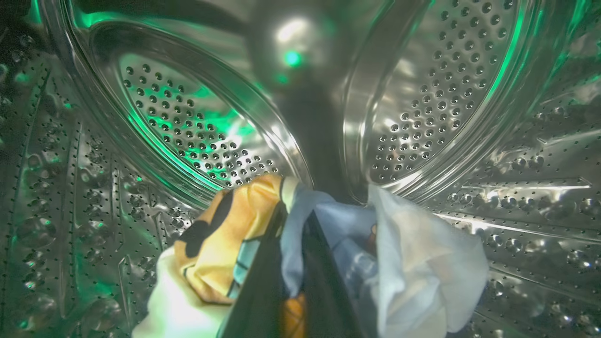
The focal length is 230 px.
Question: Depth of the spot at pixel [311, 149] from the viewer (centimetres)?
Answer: 30.8 cm

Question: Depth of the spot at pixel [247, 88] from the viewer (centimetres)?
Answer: 27.5 cm

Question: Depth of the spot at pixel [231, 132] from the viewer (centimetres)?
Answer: 32.8 cm

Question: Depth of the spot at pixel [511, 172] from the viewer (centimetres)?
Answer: 24.8 cm

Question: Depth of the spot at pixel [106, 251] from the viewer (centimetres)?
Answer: 23.9 cm

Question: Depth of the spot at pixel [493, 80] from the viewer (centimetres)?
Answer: 26.4 cm

